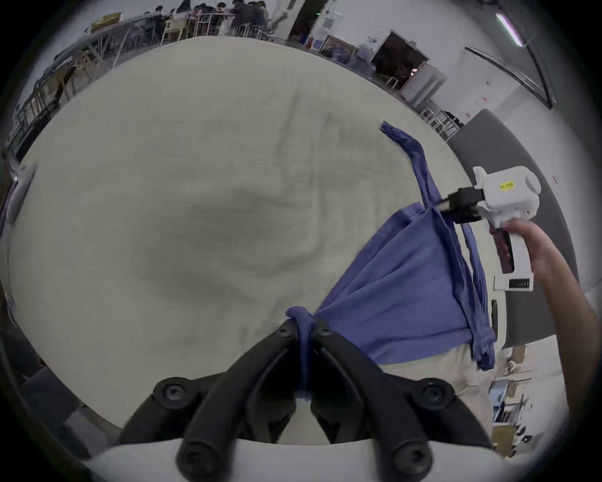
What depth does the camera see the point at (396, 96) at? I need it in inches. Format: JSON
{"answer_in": 151.8}
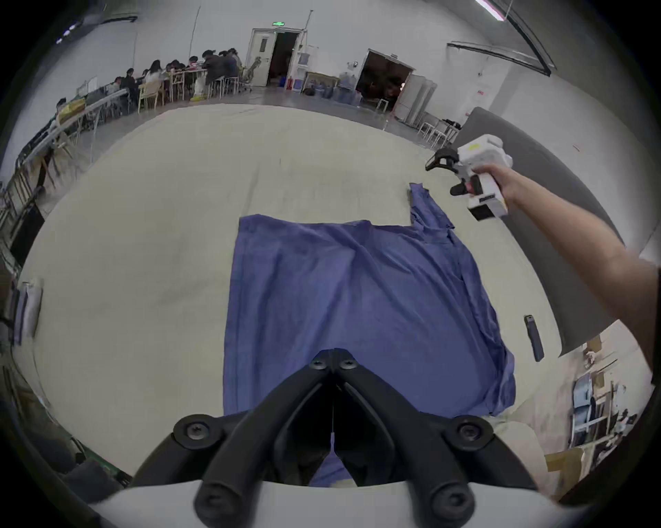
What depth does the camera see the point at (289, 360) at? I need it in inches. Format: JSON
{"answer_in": 8.3}
